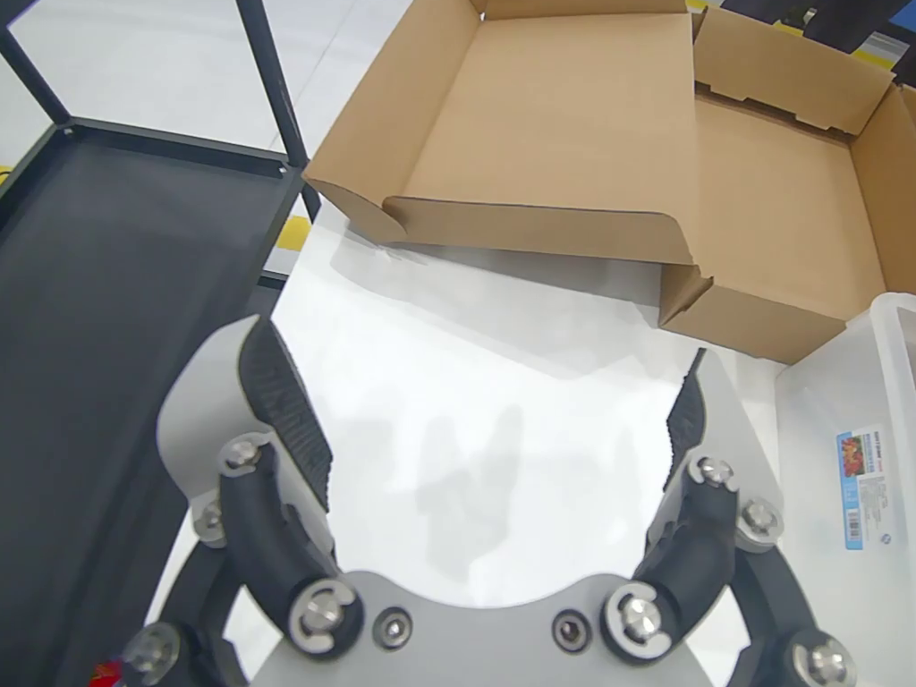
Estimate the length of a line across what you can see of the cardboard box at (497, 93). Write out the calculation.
Physical size ≈ 24.5 cm
Endpoints: (360, 84), (693, 107)
Size in the image = sqrt((693 - 360)^2 + (107 - 84)^2) = 334 px
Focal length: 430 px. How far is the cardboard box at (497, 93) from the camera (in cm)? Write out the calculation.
Distance from the camera = focal length * physical size / size in the image = 430 * 24.5 / 334 = 31.5 cm
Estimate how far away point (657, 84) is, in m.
0.326
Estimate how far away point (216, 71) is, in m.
1.214
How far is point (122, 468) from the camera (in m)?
0.394
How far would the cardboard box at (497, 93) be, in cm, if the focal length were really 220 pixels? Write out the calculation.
Distance from the camera = focal length * physical size / size in the image = 220 * 24.5 / 334 = 16.1 cm
